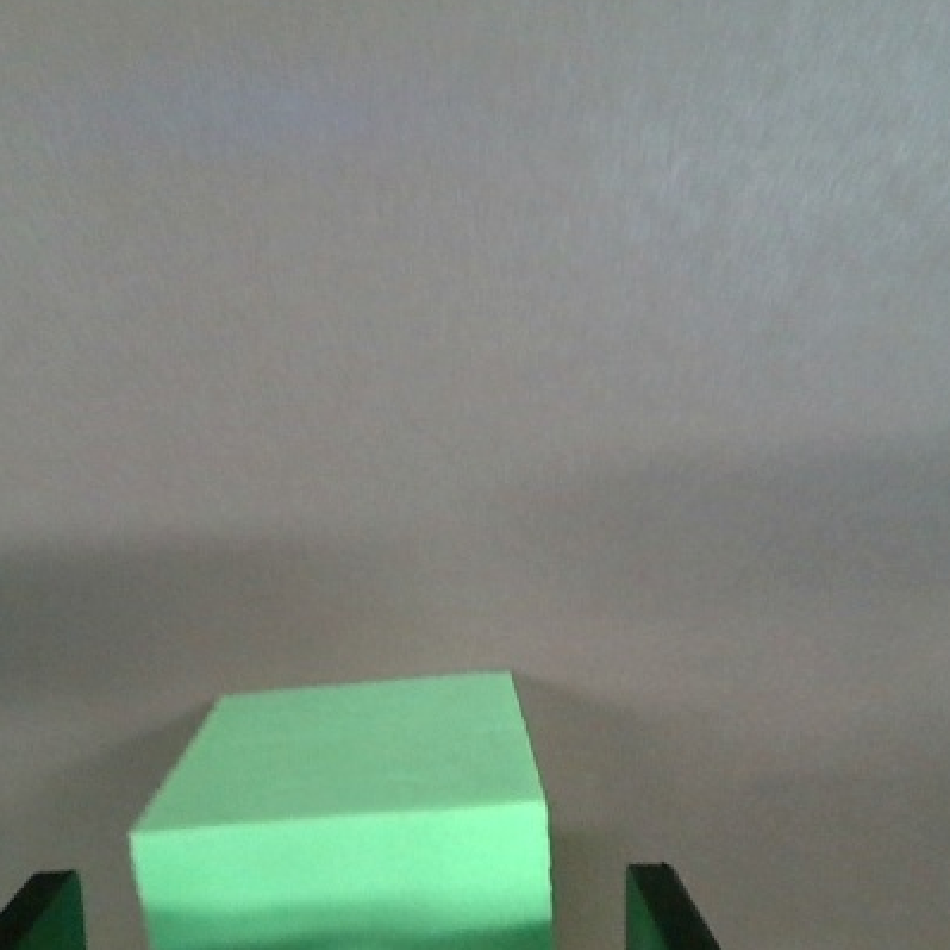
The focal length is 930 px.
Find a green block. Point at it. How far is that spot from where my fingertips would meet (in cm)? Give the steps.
Where the fingertips would meet: pixel (359, 879), depth ≈ 16.4 cm
Green block: pixel (344, 867), depth ≈ 12.8 cm
Forward = object depth − fingertip depth = 12.8 − 16.4 = -3.6 cm
Right of the fingertips ≈ 0.0 cm
Down from the fingertips ≈ -1.5 cm
Straight-line distance = √(forward² + right² + down²) = √((-3.6)² + 0.0² + (-1.5)²) = 3.9 cm
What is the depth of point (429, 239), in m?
0.173
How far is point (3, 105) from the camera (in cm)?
17.0
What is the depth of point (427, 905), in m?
0.128
